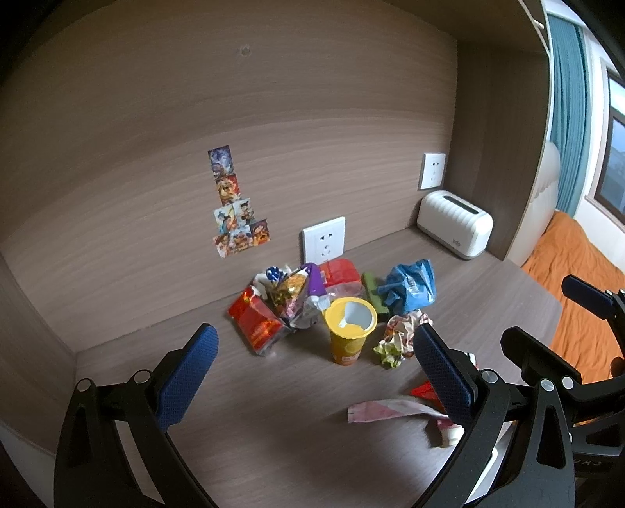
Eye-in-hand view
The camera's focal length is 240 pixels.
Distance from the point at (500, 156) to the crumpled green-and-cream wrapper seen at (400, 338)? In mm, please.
443
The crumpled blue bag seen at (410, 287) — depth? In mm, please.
321
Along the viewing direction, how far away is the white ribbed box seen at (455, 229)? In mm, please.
440
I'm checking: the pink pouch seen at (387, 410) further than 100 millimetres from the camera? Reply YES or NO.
YES
